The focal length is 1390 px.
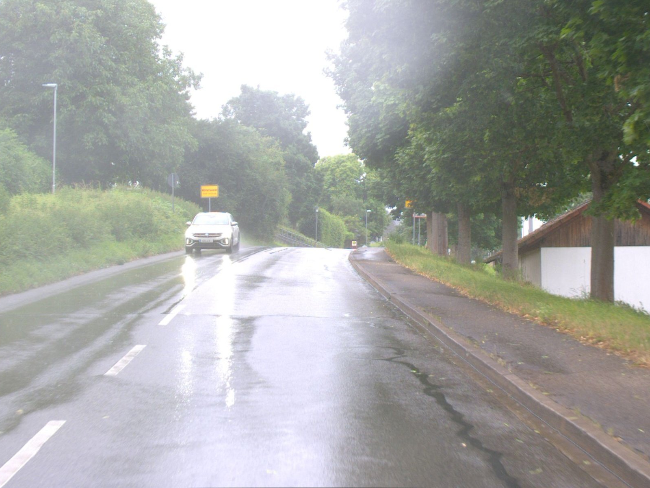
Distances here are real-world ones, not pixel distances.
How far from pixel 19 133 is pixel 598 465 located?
178 ft

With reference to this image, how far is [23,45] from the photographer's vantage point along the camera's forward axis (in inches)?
2782

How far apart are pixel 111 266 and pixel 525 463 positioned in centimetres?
2918

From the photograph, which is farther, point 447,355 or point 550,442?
point 447,355

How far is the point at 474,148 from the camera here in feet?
90.2

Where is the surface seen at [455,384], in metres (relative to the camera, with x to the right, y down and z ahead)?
(1.19, 1.28, 12.81)

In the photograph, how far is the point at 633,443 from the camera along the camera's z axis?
896cm

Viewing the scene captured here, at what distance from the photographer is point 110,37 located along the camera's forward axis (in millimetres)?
69170

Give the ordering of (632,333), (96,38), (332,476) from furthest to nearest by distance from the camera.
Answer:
1. (96,38)
2. (632,333)
3. (332,476)

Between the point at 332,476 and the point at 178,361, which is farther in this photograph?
the point at 178,361

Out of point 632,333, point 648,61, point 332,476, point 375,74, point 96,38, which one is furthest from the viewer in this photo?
point 96,38

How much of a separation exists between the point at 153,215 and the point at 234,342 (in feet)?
71.4

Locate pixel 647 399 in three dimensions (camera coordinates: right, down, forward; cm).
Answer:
(258, 124, 1119)

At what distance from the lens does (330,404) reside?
11.5 m

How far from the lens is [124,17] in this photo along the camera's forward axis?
74.7 m

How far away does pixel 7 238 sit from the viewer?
94.9 ft

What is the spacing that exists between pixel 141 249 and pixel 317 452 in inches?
1414

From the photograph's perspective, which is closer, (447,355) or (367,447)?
(367,447)

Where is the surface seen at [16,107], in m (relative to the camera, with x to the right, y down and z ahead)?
(-15.81, -6.93, 70.89)

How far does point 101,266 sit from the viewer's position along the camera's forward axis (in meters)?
36.0

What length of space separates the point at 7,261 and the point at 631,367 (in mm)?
16709

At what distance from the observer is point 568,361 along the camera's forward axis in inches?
551

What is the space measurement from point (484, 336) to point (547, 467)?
8352mm
